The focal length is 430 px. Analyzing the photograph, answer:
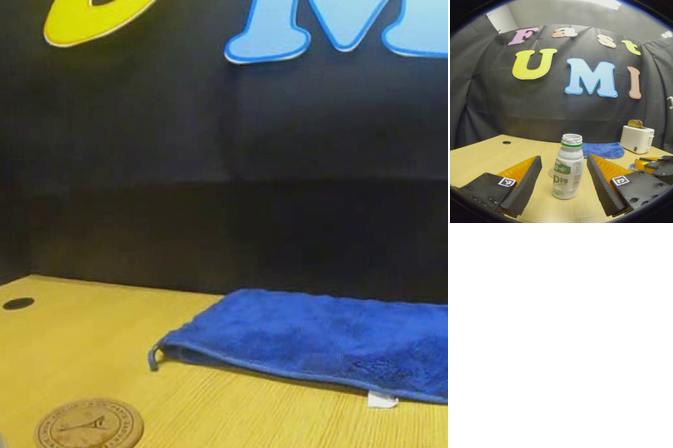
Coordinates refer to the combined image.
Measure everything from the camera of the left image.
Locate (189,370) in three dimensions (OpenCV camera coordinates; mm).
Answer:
(-41, 153, 384)

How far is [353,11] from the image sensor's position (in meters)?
0.495

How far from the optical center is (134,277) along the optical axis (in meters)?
0.682

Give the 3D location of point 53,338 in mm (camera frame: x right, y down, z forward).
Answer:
(-230, 146, 491)

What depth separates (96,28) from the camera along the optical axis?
648 millimetres

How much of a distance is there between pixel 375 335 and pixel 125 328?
31.3 cm

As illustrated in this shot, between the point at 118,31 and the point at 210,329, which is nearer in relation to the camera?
the point at 210,329

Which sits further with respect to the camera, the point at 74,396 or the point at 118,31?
the point at 118,31

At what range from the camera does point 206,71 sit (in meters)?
0.584

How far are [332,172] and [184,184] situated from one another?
21.5 cm

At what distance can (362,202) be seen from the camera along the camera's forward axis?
51.7 cm

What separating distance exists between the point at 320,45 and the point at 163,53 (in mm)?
243

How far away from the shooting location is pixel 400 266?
50.8 cm

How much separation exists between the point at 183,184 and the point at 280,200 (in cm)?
15.0

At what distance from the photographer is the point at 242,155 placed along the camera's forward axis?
1.882ft

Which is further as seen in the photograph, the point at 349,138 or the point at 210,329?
the point at 349,138

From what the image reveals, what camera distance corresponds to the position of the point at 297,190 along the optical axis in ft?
1.801
